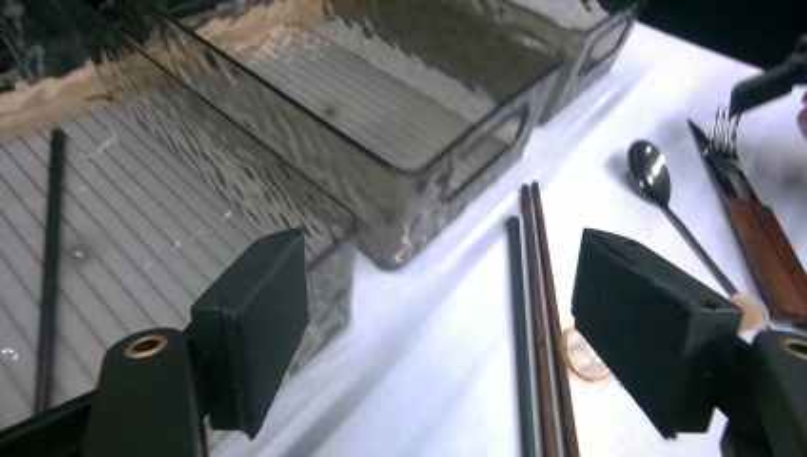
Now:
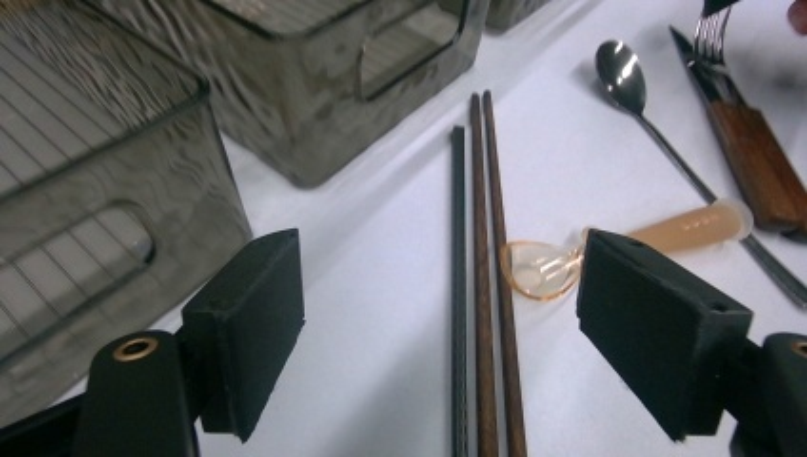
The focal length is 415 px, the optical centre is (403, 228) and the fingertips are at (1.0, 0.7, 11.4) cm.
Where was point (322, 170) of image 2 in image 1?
[406, 256]
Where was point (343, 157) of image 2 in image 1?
[422, 244]
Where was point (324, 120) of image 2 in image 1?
[417, 222]
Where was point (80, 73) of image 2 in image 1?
[204, 162]
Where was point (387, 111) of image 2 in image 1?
[457, 204]
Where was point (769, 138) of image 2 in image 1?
[780, 235]
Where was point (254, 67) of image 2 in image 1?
[370, 185]
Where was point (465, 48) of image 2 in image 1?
[518, 147]
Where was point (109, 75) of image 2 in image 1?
[242, 176]
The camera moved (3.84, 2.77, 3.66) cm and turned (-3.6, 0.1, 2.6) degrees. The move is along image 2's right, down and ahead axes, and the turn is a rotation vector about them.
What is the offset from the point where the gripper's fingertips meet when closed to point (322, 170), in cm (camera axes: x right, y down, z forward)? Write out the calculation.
Match in image 1: (406, 256)
Lens distortion: small
Corrected for the turn = (406, 256) rotated by (3.6, -0.1, -2.6) degrees = (406, 230)
Disparity in x = 406 - 322 = 84 px
Pixels from centre = 406 - 403 = 3 px
Depth = (focal length · move right - pixels from centre · move ahead) / disparity = (415 · 3.84 - 3 · 3.66) / 84 = (1593.6 - 10.98) / 84 = 1582.62 / 84 = 18.8 cm
Right of the camera = (x - centre x) · depth / focal length = (322 - 403) · 18.8 / 415 = -3.7 cm
Down from the camera = (y - centre y) · depth / focal length = (170 - 228) · 18.8 / 415 = -2.6 cm
From the fingertips = (right, down, depth) - fingertips = (-3.7, -2.6, 18.8) - (1.0, 0.7, 11.4) = (-4.7, -3.3, 7.4) cm
Is that point where the fingertips would close? no
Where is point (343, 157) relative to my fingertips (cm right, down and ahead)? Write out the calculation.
Match in image 1: (422, 244)
Lens distortion: small
Corrected for the turn = (422, 244) rotated by (3.6, -0.1, -2.6) degrees = (421, 217)
Disparity in x = 421 - 343 = 78 px
Pixels from centre = 421 - 403 = 18 px
Depth = (focal length · move right - pixels from centre · move ahead) / disparity = (415 · 3.84 - 18 · 3.66) / 78 = (1593.6 - 65.88) / 78 = 1527.72 / 78 = 19.6 cm
Right of the camera = (x - centre x) · depth / focal length = (343 - 403) · 19.6 / 415 = -2.8 cm
Down from the camera = (y - centre y) · depth / focal length = (157 - 228) · 19.6 / 415 = -3.4 cm
From the fingertips = (right, down, depth) - fingertips = (-2.8, -3.4, 19.6) - (1.0, 0.7, 11.4) = (-3.8, -4.1, 8.2) cm
Is that point where the fingertips would close? no
